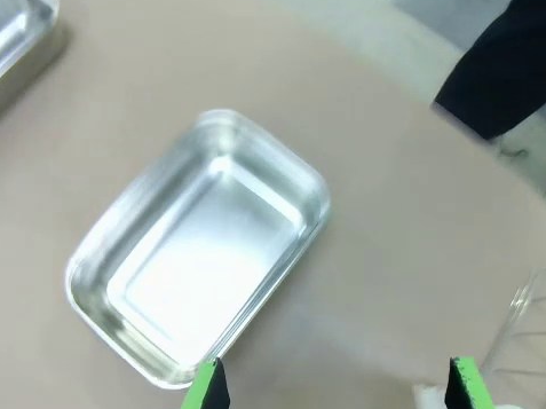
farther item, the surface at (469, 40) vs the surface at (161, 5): surface at (469, 40)
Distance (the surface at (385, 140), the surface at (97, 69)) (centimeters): 29.5
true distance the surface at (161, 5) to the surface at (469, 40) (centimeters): 147.5
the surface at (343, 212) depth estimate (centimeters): 33.2
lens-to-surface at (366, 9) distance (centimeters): 154.8
